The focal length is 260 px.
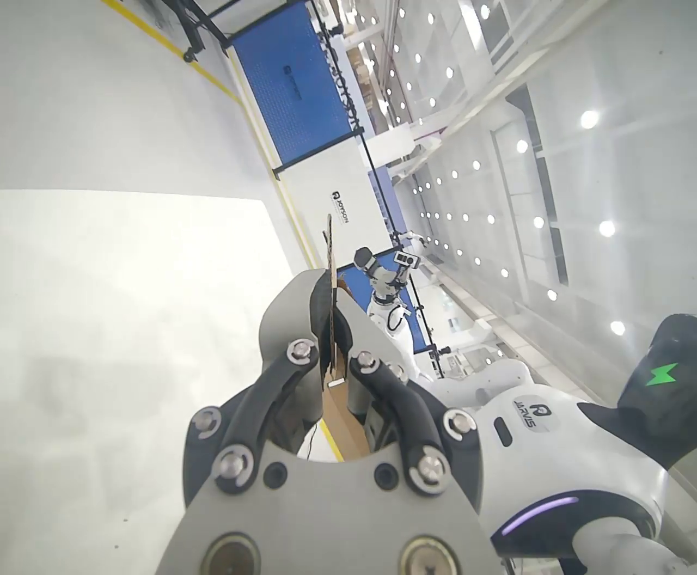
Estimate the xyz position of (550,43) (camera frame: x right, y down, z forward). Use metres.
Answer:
(3.117, -3.572, 3.299)

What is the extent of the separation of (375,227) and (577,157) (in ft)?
11.92

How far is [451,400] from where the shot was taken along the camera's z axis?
73.3 cm

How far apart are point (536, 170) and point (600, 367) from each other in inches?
148.08

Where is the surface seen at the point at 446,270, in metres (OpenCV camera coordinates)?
(3.327, -0.624, 7.577)

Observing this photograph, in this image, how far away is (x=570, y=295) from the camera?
186.13 inches

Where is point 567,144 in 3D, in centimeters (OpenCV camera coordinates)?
(377.0, -238.2, 389.7)

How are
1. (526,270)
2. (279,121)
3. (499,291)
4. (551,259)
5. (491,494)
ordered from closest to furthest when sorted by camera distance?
(491,494), (279,121), (551,259), (526,270), (499,291)

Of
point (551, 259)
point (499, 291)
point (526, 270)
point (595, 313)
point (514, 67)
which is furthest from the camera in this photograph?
point (499, 291)

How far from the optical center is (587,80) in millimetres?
3253

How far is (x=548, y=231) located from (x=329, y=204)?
4474 mm

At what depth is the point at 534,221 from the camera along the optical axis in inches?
199.22

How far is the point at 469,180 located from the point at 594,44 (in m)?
3.57

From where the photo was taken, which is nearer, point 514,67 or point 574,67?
point 574,67

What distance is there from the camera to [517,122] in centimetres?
467.9

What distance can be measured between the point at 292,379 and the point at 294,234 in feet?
10.56

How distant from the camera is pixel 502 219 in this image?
580.9 centimetres

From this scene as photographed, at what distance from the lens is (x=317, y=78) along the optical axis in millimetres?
2807

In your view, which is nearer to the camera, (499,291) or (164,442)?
(164,442)

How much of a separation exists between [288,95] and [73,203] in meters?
3.41

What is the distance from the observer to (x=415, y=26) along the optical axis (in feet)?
17.68

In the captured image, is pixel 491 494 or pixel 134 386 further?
pixel 491 494

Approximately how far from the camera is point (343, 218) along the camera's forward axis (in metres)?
3.24
